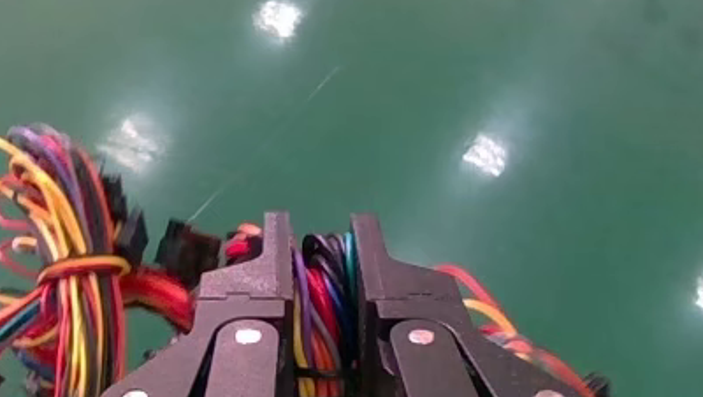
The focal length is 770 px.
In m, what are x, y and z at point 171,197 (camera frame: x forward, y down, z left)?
(1.643, -0.001, 0.395)

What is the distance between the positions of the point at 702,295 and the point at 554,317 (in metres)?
0.503

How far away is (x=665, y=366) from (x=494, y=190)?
23.05 inches

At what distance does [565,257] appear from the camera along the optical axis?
199.8 cm

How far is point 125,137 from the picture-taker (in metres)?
1.703

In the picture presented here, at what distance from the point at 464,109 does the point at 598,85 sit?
617 millimetres

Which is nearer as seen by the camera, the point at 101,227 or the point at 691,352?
the point at 101,227

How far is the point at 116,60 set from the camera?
73.17 inches

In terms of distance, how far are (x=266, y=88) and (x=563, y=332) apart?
3.095 ft

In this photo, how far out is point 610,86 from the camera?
8.636ft

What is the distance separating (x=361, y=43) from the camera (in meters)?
2.284

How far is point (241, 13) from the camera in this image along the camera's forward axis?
85.37 inches

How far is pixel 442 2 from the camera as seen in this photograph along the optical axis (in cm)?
260.0

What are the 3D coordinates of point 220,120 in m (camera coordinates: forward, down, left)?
(1.850, -0.189, 0.322)

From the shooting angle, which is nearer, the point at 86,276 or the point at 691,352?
the point at 86,276

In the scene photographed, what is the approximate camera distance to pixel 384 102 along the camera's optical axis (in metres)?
2.140

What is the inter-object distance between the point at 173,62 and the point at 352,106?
488 millimetres

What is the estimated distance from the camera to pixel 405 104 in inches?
85.31

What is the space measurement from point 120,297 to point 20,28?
68.85 inches

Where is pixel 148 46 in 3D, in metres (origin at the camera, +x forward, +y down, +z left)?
(1.936, -0.389, 0.523)
